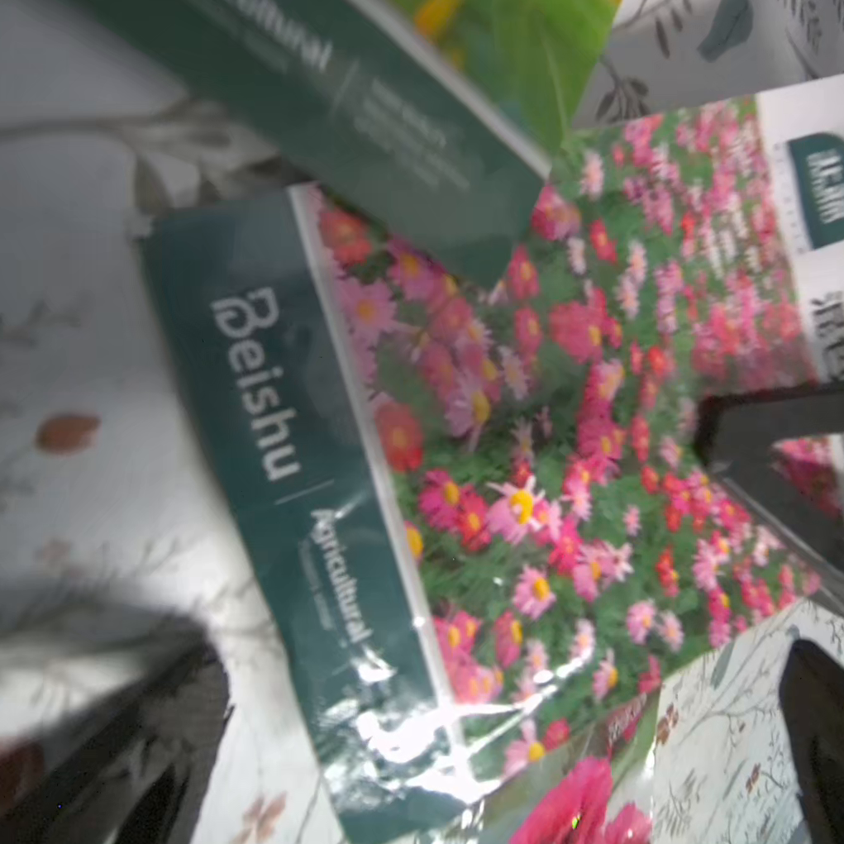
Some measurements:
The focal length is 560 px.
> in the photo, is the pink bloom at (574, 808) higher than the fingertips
No.
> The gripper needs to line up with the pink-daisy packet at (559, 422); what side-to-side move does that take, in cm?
1.4 cm to the right, roughly.
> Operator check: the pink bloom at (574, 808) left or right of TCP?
I'm going with right.
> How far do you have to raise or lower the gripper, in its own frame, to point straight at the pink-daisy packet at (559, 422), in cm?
It's 2.6 cm up in the gripper's frame.
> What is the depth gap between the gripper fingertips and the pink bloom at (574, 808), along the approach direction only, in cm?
Close to 4.1 cm.
